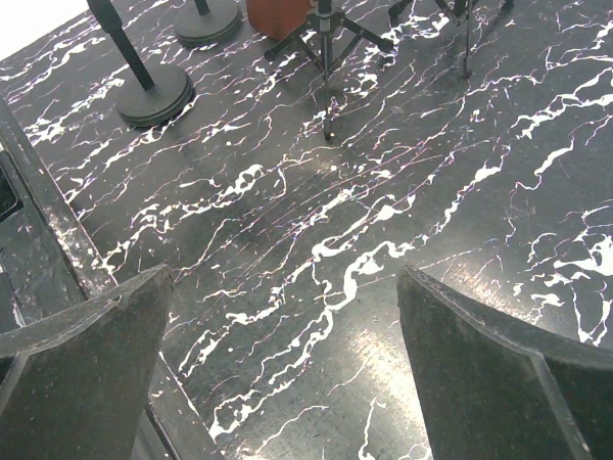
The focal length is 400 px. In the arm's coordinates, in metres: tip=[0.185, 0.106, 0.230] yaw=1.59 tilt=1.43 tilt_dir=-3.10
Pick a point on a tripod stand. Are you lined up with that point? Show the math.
Tripod stand: at (325, 18)
Spot straight below the gripper: (333, 384)
Gap right in the image ≈ 0.023 m
Gap up in the image ≈ 0.334 m
Image right, in the arm's axes = (cos(yaw), sin(yaw)) = (cos(1.59), sin(1.59)) = (-0.019, 1.000)
Image up, in the arm's axes = (-sin(yaw), cos(yaw)) = (-1.000, -0.019)
Move = gap right * image right + gap up * image up = 0.023 * (-0.019, 1.000) + 0.334 * (-1.000, -0.019) = (-0.334, 0.017) m
Target = tip + move = (0.185, 0.106) + (-0.334, 0.017) = (-0.149, 0.123) m
Distance to move = sqrt((-0.334)^2 + 0.017^2) = 0.334 m
Lined up (within 0.02 m)? 0.334 >= 0.02, so no
